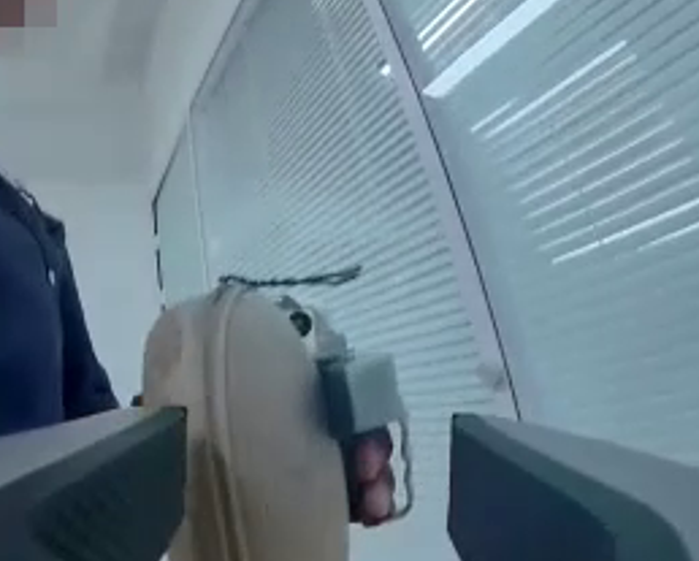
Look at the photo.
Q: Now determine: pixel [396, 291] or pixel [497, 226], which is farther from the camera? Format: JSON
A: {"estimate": "pixel [396, 291]"}
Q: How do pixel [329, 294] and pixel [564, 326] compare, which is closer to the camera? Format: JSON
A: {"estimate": "pixel [564, 326]"}
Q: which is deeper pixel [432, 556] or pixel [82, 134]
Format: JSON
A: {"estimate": "pixel [82, 134]"}
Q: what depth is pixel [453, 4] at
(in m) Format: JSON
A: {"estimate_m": 0.54}
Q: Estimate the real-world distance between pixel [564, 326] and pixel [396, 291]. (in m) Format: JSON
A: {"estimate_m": 0.29}
